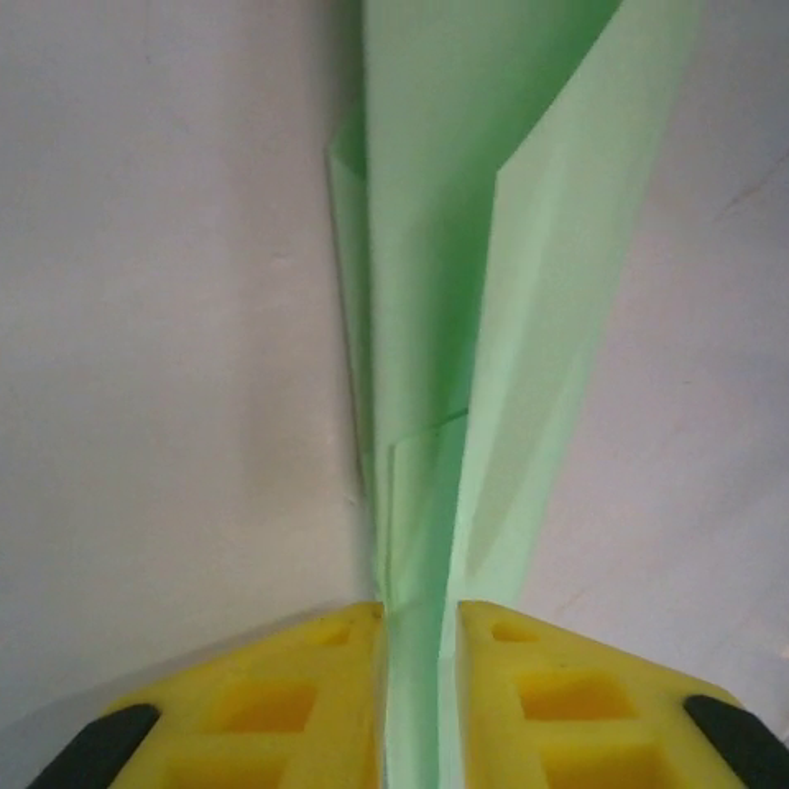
What translation, sideways and vertical only, points the jaws at the paper at pixel x=516, y=114?
0.5 inches right and 2.7 inches up
From this vantage point, how far off is the paper at pixel x=516, y=114?
3.5 inches
